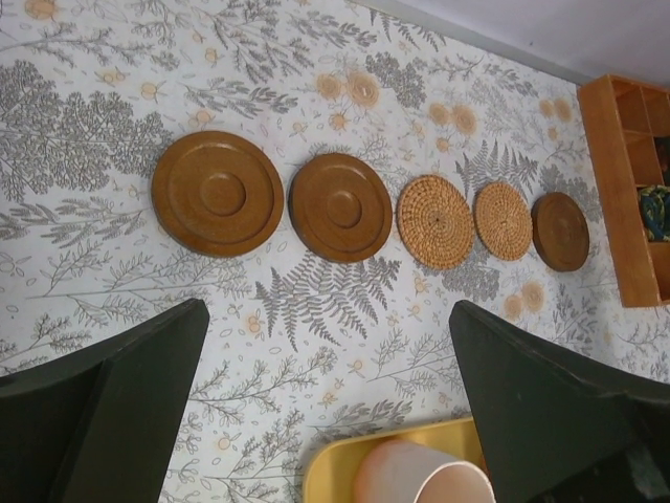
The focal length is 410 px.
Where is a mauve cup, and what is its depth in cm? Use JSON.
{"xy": [401, 472], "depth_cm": 31.4}
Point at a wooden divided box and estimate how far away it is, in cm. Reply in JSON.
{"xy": [624, 110], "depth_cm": 65.1}
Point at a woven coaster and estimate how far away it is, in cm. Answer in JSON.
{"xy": [436, 225], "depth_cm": 44.8}
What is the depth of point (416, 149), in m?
0.462
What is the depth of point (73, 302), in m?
0.289
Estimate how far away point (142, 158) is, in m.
0.327
